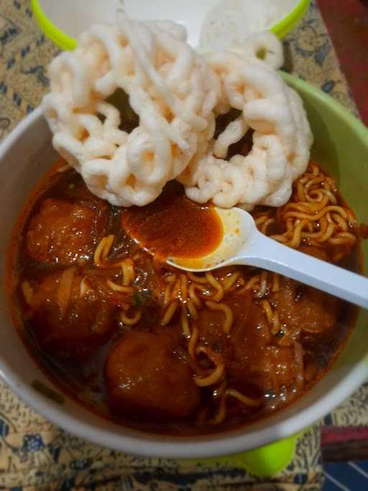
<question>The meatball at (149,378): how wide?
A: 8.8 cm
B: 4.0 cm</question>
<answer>B: 4.0 cm</answer>
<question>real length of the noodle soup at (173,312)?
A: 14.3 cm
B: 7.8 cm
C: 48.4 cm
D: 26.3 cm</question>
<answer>A: 14.3 cm</answer>
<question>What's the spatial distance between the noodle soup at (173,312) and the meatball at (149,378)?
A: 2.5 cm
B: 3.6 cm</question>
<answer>B: 3.6 cm</answer>
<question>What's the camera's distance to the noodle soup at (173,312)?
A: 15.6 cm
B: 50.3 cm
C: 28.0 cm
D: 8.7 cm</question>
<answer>C: 28.0 cm</answer>
